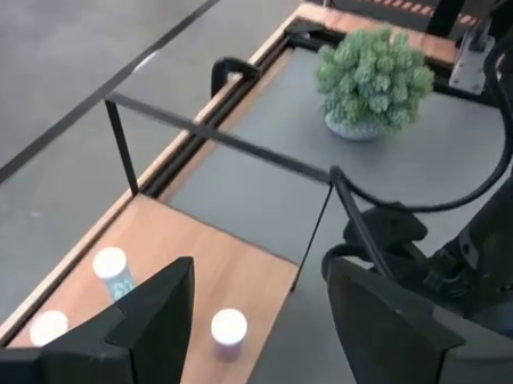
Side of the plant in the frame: right.
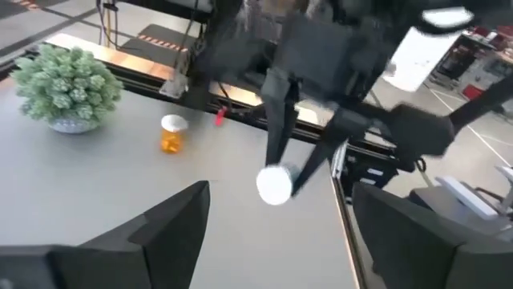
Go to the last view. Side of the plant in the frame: left.
